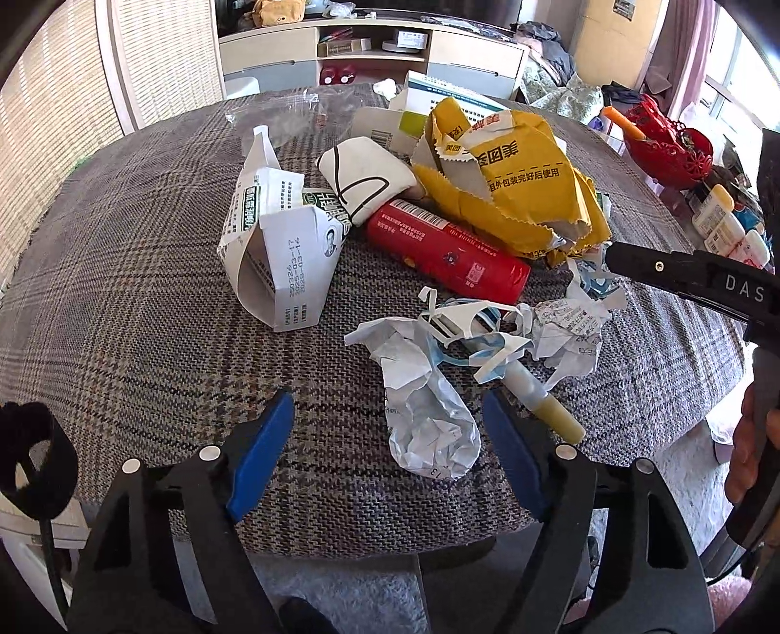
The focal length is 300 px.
**To get the white paper wad @ (280, 247) sliding toward the red can @ (477, 271), which side of it do I hit, right or left, camera view?**
left

**In the camera image, which way does the gripper travel when it goes straight from the red can @ (477, 271) over to the white paper wad @ (280, 247): right or left?**
left

